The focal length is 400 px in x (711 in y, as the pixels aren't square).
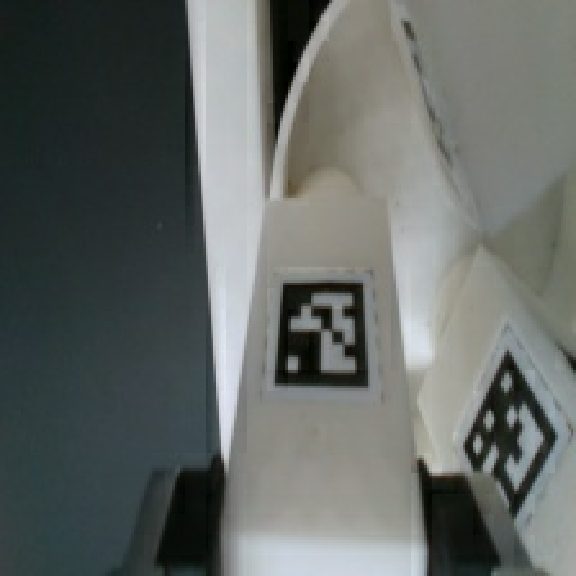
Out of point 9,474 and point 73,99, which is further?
point 9,474

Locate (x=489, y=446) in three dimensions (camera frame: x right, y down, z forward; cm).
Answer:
(5.3, 2.4, 10.9)

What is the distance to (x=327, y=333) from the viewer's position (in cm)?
8.1

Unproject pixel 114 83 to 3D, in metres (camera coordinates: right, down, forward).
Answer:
(-0.069, -0.044, 0.158)

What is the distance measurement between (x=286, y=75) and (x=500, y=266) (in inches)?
3.16

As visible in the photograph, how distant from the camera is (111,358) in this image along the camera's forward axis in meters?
0.183

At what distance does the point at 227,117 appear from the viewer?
0.415 ft

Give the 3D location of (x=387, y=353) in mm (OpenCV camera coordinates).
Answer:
(18, 8, 77)

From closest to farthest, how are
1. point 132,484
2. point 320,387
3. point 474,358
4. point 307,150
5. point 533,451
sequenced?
1. point 320,387
2. point 533,451
3. point 474,358
4. point 307,150
5. point 132,484

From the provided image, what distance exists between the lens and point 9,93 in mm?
163

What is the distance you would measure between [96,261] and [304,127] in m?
0.097

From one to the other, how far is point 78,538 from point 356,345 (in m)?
0.188

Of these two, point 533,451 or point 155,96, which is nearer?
point 533,451

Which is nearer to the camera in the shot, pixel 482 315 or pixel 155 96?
pixel 482 315

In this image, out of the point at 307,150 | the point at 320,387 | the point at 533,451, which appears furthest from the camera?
the point at 307,150

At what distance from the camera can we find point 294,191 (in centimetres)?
14.5

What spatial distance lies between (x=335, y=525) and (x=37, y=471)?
193mm

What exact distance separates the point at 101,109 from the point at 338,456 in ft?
0.444

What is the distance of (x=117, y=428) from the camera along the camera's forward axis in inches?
7.52

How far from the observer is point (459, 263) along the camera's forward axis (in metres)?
0.151

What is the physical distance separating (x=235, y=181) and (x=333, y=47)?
4.1cm

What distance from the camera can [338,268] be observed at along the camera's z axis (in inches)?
3.51

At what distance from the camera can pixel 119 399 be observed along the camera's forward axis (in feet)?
0.615
